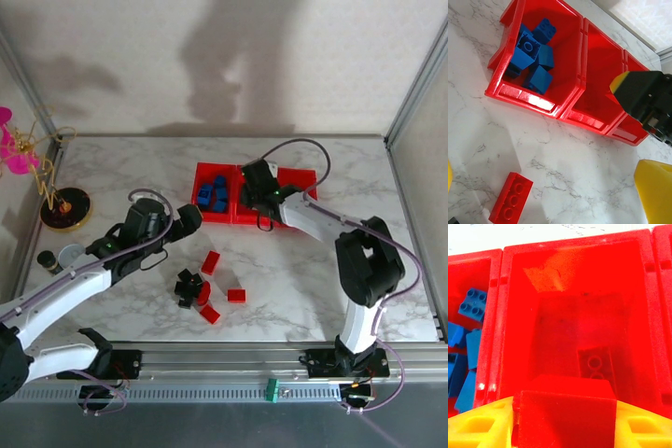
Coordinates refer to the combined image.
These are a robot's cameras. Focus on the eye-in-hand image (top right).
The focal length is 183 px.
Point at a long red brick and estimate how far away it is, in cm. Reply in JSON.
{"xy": [511, 197], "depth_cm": 23.5}
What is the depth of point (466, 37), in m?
0.27
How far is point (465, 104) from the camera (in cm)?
24.7
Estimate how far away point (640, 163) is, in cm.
9.3
